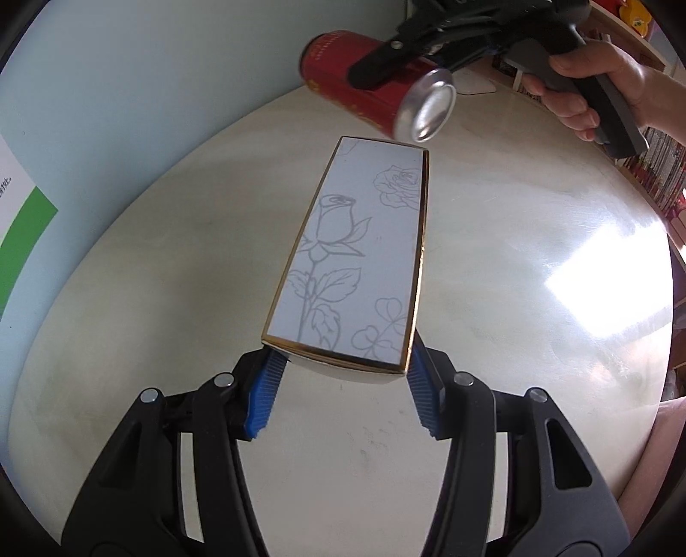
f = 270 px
### Is the white rose-printed box or is the round pale worktop the farther one from the camera? Tell me briefly.
The round pale worktop lies farther out.

### How wide is the white rose-printed box where the fingers would close on it? Tell me briefly.
roughly 0.046 m

### Judging from the image, how far is the white rose-printed box at [356, 257] from the round pale worktop at [536, 343]? Tell me briefly.
Straight line: 0.187 m.

